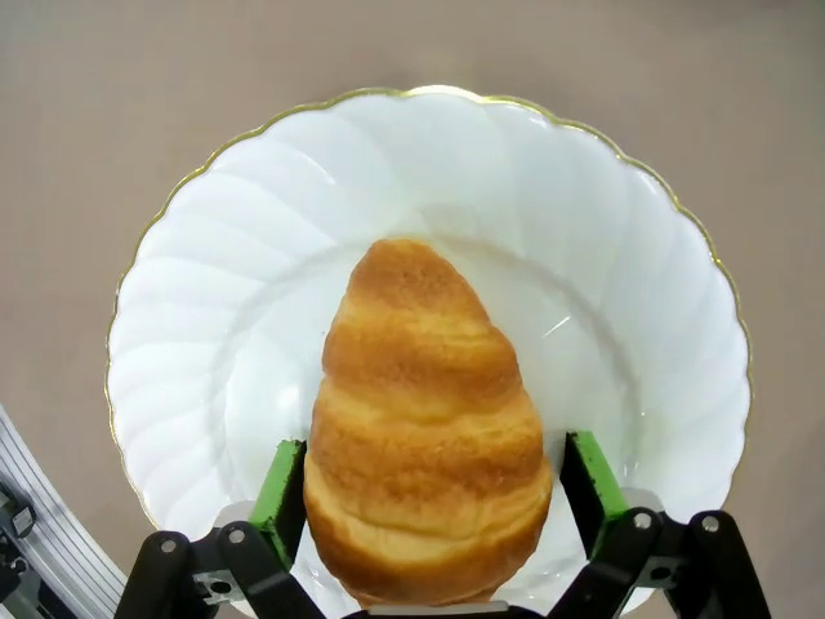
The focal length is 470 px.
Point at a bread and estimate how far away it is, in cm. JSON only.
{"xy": [428, 480], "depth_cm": 10.2}
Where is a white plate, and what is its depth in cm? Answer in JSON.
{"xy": [602, 280], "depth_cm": 12.0}
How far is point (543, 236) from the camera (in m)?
0.119
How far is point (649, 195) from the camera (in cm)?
10.8
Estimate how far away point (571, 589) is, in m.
0.073
